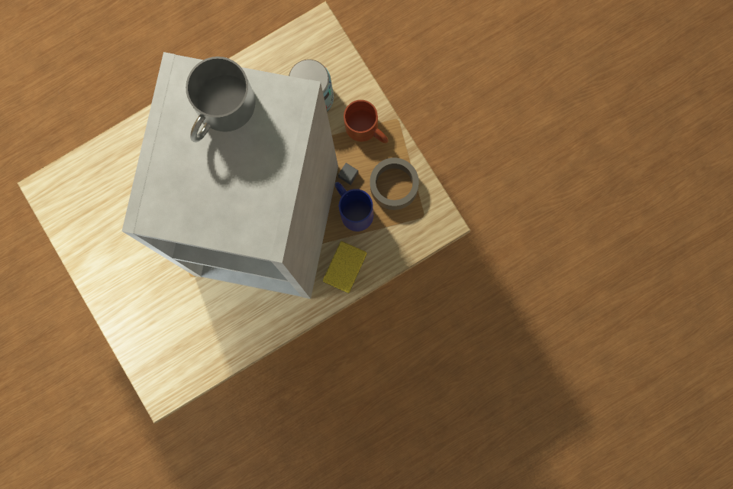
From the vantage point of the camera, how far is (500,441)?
9.026 feet

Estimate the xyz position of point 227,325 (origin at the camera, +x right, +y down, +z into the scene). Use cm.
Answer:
(-28.6, 16.7, 216.0)

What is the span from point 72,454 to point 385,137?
1279 mm

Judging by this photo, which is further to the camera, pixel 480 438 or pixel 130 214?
pixel 480 438

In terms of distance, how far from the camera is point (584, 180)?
2844mm

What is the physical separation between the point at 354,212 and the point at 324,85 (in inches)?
10.82

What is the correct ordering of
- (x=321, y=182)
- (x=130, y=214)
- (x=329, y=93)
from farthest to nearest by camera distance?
(x=329, y=93) > (x=321, y=182) > (x=130, y=214)

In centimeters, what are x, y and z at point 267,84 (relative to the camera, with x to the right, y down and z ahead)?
(-15.1, -24.4, 160.8)

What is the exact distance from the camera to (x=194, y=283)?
217.4 cm

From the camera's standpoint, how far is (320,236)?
6.904ft

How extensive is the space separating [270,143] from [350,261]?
0.597 m

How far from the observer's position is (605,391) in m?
2.764

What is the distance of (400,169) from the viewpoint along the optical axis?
2.195 metres

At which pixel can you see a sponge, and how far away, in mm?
[344,267], 2148 mm

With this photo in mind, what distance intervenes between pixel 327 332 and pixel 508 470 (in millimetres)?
593

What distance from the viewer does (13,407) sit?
9.142 feet

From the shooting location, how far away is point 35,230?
9.358 ft

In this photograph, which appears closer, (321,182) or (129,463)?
(321,182)

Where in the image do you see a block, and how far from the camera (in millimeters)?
[348, 173], 2168 millimeters
